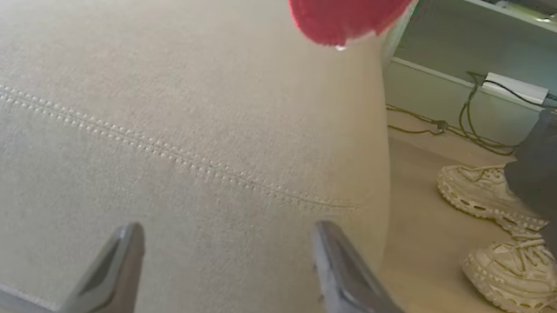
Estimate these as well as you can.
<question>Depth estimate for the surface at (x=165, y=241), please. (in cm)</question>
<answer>35.7</answer>
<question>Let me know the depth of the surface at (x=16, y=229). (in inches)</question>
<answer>15.0</answer>
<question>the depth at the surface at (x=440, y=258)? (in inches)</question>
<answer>37.0</answer>
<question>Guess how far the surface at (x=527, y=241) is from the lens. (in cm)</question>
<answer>87.5</answer>
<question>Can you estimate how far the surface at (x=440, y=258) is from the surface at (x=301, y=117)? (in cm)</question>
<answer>68.1</answer>
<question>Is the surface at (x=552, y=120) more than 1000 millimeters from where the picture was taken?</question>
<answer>Yep</answer>
